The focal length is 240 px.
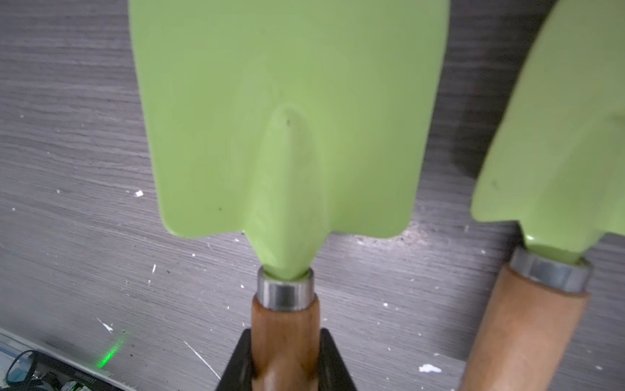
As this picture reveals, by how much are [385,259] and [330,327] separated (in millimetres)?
59

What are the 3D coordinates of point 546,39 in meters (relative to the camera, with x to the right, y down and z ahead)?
(0.061, -0.038, 0.072)

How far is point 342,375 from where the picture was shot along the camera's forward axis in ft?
0.227

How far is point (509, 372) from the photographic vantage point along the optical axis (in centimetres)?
9.8

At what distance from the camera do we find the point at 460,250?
110 millimetres

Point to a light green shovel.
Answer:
[283, 112]

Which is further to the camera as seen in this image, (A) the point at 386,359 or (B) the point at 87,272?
(B) the point at 87,272

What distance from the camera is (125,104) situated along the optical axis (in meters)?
0.111

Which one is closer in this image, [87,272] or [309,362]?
[309,362]

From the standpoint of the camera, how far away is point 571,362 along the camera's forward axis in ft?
0.401

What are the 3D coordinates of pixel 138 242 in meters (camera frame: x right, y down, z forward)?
(-0.118, 0.030, 0.154)

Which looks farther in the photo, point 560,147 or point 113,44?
point 113,44

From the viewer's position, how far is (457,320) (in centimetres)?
12.6

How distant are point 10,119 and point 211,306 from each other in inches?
6.52

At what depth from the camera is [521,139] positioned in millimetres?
80

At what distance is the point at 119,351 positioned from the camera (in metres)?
0.235

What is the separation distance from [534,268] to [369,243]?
56 mm

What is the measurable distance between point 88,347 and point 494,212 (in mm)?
392
